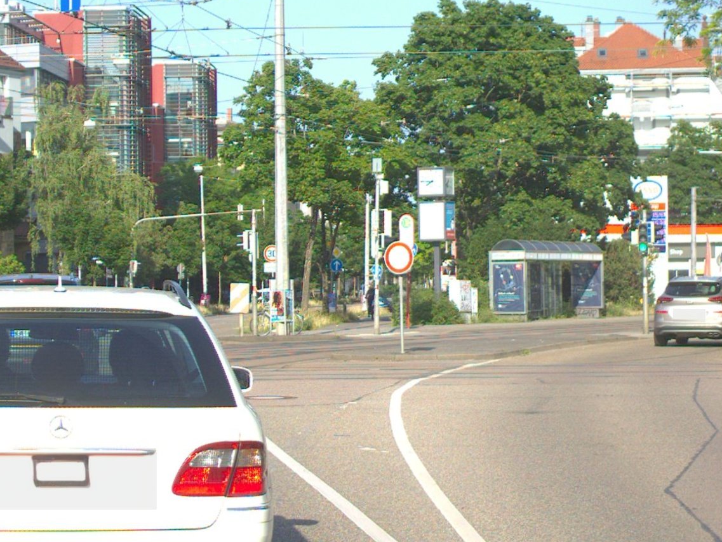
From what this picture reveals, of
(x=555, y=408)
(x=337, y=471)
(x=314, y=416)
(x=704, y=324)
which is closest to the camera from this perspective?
(x=337, y=471)

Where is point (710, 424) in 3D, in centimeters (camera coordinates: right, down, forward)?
(364, 159, 2273)

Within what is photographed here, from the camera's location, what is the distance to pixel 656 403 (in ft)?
85.9

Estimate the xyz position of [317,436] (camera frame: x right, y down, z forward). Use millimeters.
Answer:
(-417, 1571, 20790)

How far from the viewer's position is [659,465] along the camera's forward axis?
17936 millimetres

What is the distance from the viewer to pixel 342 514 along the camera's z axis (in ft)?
46.4

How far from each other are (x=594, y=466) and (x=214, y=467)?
10.4 meters

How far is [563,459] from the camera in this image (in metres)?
18.6

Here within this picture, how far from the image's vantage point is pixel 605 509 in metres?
14.8

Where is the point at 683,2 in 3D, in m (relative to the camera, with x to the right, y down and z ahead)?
(7.22, -5.96, 48.86)

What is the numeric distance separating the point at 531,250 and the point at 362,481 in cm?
6283

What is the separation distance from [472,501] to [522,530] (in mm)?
1706

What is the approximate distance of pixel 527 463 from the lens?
17.9 meters

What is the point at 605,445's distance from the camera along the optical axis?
20.1 metres

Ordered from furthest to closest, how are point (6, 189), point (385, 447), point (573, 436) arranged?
point (6, 189), point (573, 436), point (385, 447)

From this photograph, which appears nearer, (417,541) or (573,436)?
(417,541)

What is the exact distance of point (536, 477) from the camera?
1672 cm

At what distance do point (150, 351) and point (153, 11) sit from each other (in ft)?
77.8

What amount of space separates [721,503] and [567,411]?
9779 millimetres

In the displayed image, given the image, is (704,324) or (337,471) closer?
(337,471)

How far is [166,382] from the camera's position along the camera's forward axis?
8080 mm

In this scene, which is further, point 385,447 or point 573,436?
point 573,436

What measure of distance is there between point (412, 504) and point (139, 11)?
701 inches
